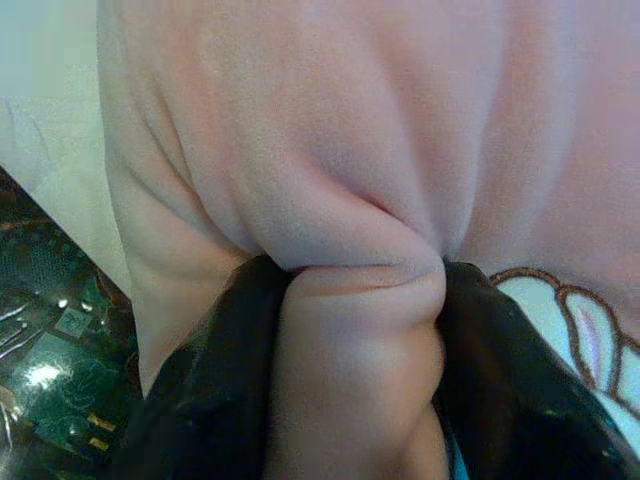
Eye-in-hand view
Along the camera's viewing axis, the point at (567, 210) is 90 millimeters out.
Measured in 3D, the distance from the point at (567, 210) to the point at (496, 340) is 43 millimeters.
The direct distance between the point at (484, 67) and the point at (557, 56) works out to 18 millimeters.
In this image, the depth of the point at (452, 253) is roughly 87 millimeters.
